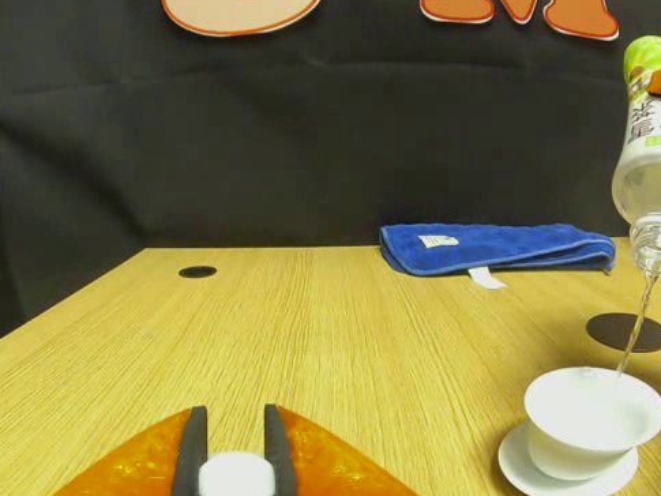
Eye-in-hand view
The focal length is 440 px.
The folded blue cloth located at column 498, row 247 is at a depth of sixty-two centimetres.
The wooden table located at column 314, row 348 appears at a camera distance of thirty-nine centimetres.
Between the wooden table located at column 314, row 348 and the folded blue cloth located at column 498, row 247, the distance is thirty-seven centimetres.
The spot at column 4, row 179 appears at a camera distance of fifty-six centimetres.
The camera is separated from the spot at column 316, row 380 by thirty-three centimetres.
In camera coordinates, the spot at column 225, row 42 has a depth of fifty-eight centimetres.
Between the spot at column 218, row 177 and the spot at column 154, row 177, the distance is eleven centimetres.
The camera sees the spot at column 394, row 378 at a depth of thirty-four centimetres.
